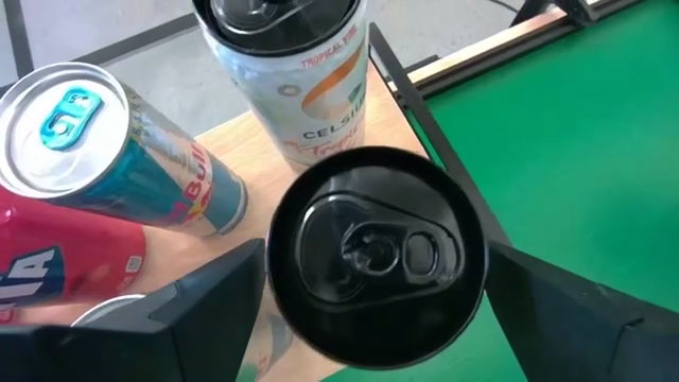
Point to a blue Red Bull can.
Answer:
[128, 149]

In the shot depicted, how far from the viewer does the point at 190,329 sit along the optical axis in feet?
0.204

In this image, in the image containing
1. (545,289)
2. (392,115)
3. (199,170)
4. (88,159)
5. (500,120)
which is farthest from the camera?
(500,120)

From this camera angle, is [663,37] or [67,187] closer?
[67,187]

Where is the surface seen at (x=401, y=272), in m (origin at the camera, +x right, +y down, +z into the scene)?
(0.015, 0.020, 0.088)

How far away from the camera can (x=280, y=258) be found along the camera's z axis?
0.317 feet

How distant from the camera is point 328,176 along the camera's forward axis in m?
0.102

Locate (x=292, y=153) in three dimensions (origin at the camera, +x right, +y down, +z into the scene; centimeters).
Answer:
(-2.7, -2.2, 18.2)

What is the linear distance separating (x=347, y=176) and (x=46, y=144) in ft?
0.360

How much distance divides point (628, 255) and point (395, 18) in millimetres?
1363

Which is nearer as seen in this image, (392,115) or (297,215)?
(297,215)

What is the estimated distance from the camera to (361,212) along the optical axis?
97 millimetres

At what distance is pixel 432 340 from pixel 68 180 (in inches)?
5.09

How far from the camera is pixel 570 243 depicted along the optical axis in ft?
1.220

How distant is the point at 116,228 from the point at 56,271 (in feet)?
0.151

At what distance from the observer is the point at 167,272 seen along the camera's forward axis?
241 millimetres

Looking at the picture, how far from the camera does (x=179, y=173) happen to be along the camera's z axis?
155mm

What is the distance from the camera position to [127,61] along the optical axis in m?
1.489
